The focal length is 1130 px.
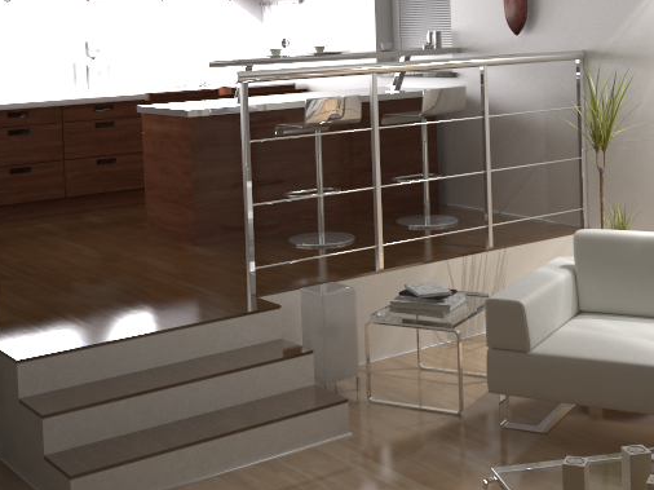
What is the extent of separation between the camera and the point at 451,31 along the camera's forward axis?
7403mm

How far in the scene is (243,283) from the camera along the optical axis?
5655mm

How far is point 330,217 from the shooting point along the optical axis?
717cm

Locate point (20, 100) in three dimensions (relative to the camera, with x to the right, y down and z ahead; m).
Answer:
(-2.15, -1.01, 7.93)

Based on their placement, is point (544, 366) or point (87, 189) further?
point (87, 189)

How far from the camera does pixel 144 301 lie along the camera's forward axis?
5.38m

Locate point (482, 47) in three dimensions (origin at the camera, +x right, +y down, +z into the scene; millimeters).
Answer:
(1004, -1267, 7179)

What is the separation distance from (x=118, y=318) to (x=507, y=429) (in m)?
1.74

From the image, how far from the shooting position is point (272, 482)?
14.5 feet

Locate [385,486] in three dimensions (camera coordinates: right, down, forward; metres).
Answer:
(0.22, 0.87, 4.35)

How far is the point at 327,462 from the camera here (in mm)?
4606

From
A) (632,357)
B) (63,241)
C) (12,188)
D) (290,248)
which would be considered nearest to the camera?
(632,357)

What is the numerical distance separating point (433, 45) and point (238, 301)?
2.88 m

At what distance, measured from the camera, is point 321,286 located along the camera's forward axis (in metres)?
5.41

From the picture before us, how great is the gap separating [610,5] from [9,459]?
3907mm

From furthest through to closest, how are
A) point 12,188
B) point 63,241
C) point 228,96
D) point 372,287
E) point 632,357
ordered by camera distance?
point 228,96, point 12,188, point 63,241, point 372,287, point 632,357

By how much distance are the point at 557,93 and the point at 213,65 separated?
2.06 m

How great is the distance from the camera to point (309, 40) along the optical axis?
8807 millimetres

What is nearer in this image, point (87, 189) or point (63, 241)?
point (63, 241)

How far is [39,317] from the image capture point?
5.18 m

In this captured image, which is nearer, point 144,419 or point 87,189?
point 144,419

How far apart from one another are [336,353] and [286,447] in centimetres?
73

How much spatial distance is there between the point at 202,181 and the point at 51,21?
2520mm
